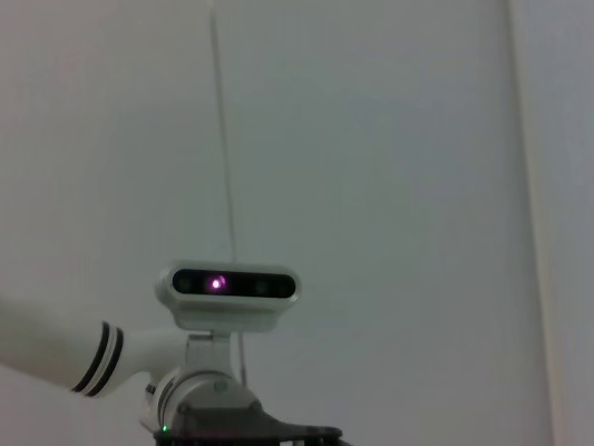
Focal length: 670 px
[request] Tell me how far into the scene the point at (293, 406) sits, measured from the camera.
[reply] ~30.2 inches
[request] depth of the point at (79, 404)
[reply] ~28.7 inches
[request] The point at (278, 389) to the point at (496, 93), how far?
[reply] ~16.9 inches
[request] Given 70 inches, is the point at (377, 428) nearer the camera than that?
[reply] yes
